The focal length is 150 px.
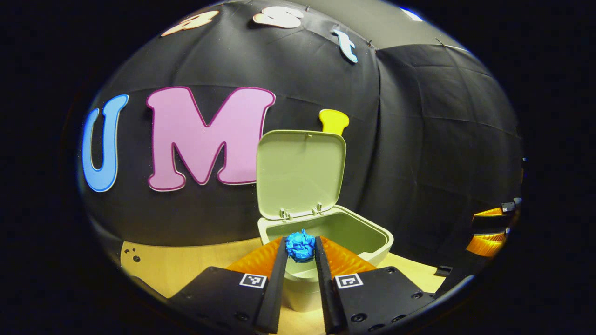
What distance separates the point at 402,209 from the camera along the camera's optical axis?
0.696 meters

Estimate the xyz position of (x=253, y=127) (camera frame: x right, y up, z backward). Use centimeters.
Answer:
(-12.3, 14.2, -38.6)

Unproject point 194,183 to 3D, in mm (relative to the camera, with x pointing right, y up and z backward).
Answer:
(-285, -33, -337)

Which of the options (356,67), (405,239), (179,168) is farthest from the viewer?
(405,239)

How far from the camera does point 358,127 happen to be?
2.127 ft

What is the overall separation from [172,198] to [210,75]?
0.402m

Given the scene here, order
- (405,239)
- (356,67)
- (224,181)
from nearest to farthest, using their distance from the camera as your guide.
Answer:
1. (224,181)
2. (356,67)
3. (405,239)

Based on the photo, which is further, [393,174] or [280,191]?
[393,174]

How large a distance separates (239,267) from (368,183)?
90.3 cm

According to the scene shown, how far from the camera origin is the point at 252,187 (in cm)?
44.2

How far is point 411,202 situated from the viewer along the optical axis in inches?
25.73

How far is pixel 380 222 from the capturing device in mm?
789

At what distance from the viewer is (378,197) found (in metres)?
0.803

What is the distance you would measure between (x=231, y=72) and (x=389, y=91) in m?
0.868

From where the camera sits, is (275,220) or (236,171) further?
(236,171)

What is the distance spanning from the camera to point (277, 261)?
0.088 metres

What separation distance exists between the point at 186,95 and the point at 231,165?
0.263 meters

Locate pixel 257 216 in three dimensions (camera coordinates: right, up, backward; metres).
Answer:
(-0.143, -0.173, -0.485)

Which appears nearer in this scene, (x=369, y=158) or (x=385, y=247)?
(x=385, y=247)

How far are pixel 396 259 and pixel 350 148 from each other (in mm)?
589

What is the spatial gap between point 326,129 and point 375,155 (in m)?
0.452

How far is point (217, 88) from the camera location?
290 mm

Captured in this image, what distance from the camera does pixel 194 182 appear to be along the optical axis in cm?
33.6
